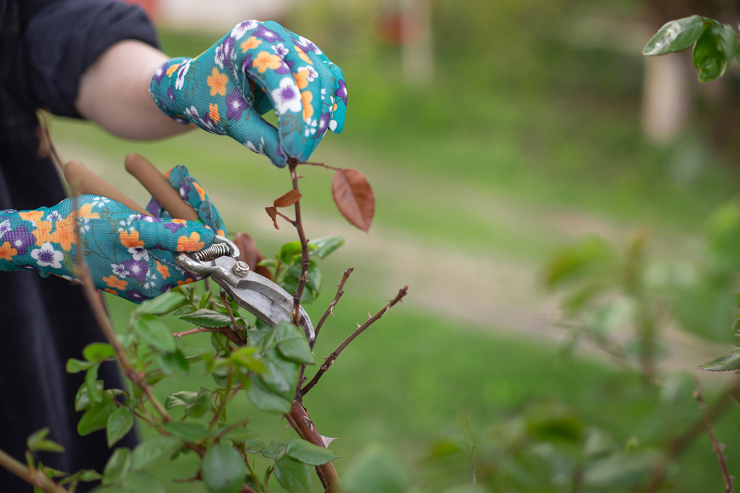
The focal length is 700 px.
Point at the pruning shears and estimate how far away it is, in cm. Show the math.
Location: (204, 259)
Opposite edges: (71, 161), (313, 336)
Apparent span = √((313 - 71)² + (336 - 161)²) = 299 px
True span ≈ 20.5 cm
Depth = focal length × true span / apparent span = 700 × 20.5 / 299 = 48.0 cm
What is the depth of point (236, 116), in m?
0.486
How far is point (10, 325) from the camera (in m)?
0.570
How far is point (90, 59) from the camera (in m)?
0.601
